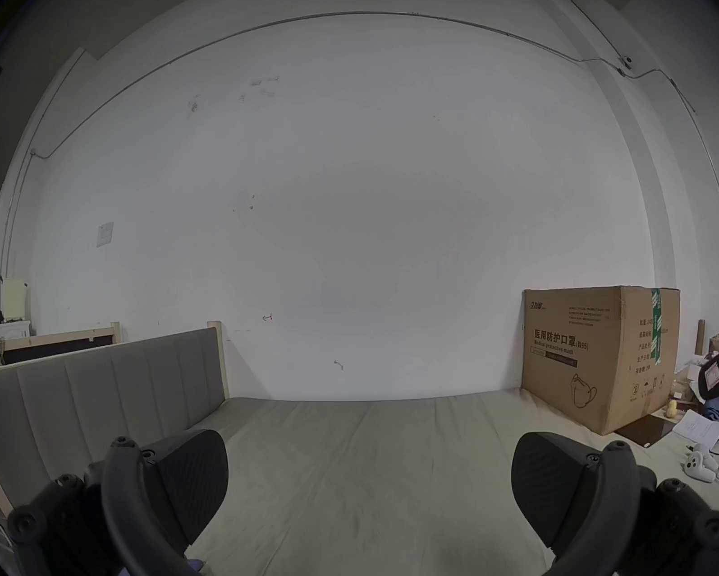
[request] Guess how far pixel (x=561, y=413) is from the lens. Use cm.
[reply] 71 centimeters, roughly.
